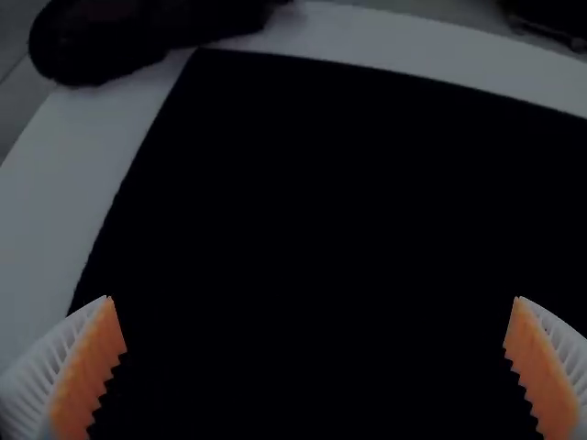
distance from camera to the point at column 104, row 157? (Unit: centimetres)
55.5 centimetres from the camera.
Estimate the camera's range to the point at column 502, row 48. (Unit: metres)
It's about 0.861 metres away.
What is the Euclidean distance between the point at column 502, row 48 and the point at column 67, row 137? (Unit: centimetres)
~77.5 centimetres
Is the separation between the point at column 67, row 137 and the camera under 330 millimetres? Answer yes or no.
No.
